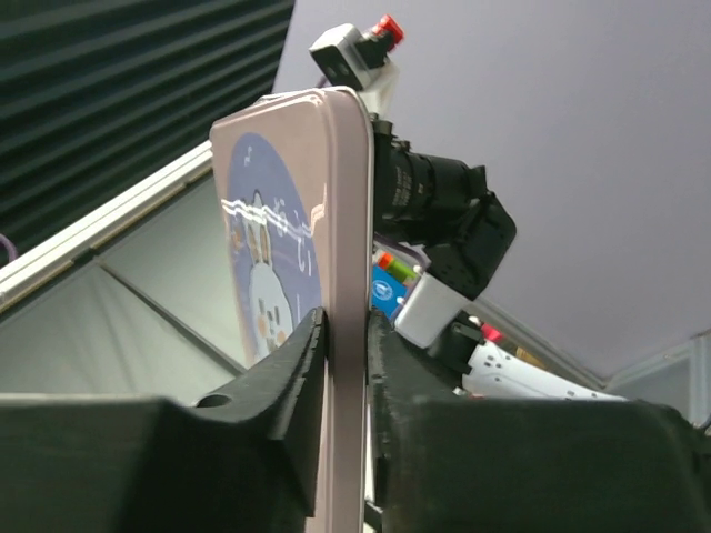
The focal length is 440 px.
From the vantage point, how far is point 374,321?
5.02 inches

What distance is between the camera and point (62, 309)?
8.972ft

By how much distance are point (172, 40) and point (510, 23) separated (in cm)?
218.0

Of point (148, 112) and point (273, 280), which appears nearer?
point (273, 280)

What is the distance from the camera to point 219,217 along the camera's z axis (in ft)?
10.945

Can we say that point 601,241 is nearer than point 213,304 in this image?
Yes

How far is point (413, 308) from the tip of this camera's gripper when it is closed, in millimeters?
374

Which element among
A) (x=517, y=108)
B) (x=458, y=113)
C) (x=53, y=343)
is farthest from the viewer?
(x=53, y=343)

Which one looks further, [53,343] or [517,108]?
[53,343]

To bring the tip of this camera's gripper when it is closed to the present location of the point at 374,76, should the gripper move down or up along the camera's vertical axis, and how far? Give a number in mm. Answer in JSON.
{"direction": "up", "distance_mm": 157}

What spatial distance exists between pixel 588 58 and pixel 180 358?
110.92 inches

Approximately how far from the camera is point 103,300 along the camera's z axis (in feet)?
9.261

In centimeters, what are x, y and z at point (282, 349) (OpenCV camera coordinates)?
(-2.0, 2.0, 10.5)

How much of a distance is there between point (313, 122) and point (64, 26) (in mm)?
2129

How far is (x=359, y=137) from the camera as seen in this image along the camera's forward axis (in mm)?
125

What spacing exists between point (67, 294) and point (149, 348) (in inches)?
25.20

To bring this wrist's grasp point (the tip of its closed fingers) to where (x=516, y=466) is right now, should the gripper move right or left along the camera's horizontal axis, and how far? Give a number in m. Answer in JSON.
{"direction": "right", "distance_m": 0.016}

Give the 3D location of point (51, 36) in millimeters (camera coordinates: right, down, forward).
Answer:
(-1201, -877, 1661)

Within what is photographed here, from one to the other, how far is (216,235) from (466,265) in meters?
3.106

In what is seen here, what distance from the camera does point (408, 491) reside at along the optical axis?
4.2cm

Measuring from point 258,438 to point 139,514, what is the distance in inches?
0.83

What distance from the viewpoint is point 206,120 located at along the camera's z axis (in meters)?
2.926

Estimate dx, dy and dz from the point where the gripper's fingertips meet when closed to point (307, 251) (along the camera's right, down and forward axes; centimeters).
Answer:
(-1.5, -2.3, 0.7)

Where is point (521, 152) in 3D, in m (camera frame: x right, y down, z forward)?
(0.242, -0.172, 0.670)

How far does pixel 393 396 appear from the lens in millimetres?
76

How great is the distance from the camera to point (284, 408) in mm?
72

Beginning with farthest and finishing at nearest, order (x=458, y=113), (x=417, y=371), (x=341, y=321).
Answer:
(x=458, y=113) > (x=341, y=321) > (x=417, y=371)
